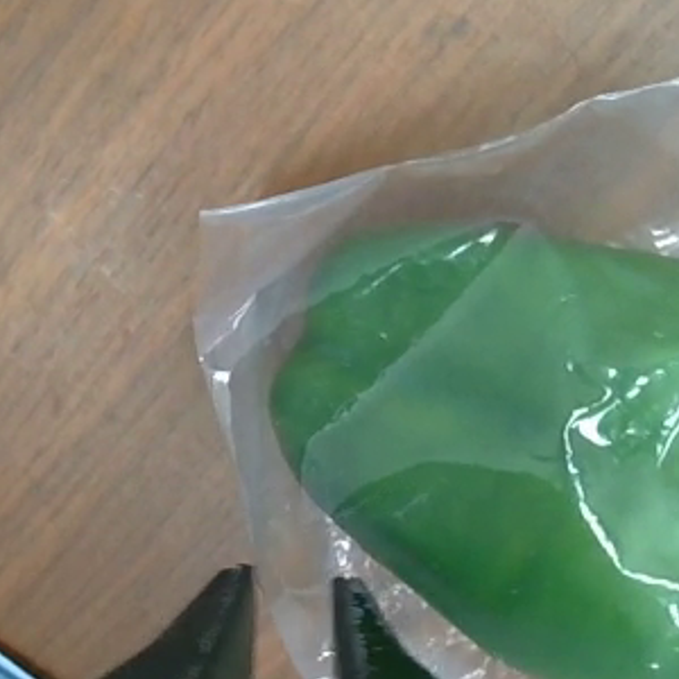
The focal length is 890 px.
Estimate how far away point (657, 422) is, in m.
0.136
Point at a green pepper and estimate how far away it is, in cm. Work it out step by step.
Position in the image: (580, 440)
Endpoints: (474, 638), (619, 250)
Size in pixels = √((619 - 474)² + (638 - 250)²) = 414 px
Actual size ≈ 6.9 cm
Distance = focal length · actual size / size in pixels = 890 · 6.9 / 414 = 14.8 cm
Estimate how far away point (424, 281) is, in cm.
14.6
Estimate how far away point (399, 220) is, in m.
0.176
